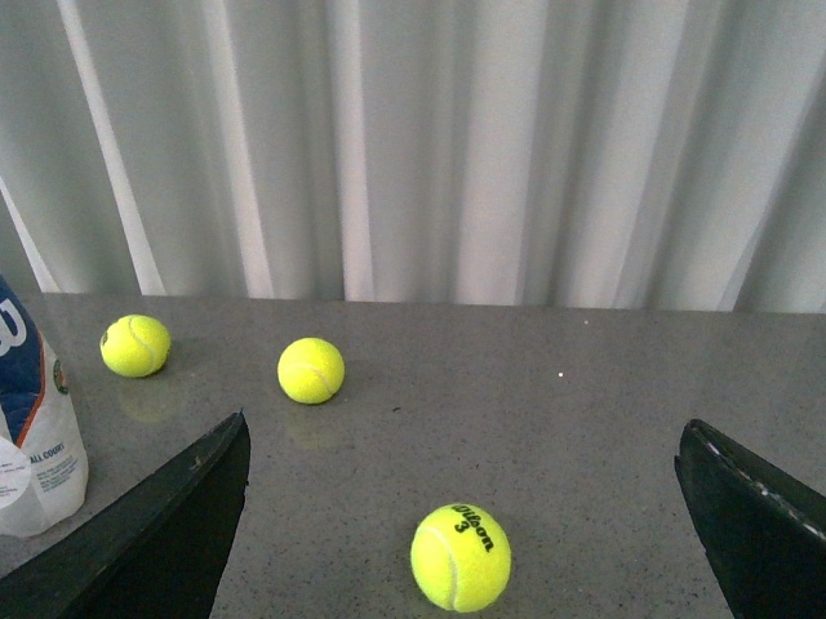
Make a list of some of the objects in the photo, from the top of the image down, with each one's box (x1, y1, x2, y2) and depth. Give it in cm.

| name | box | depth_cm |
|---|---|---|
| blue and white bag | [0, 276, 88, 538] | 36.2 |
| yellow tennis ball | [99, 315, 170, 378] | 54.1 |
| yellow tennis ball | [277, 338, 345, 404] | 50.5 |
| yellow tennis ball | [410, 503, 511, 613] | 31.6 |

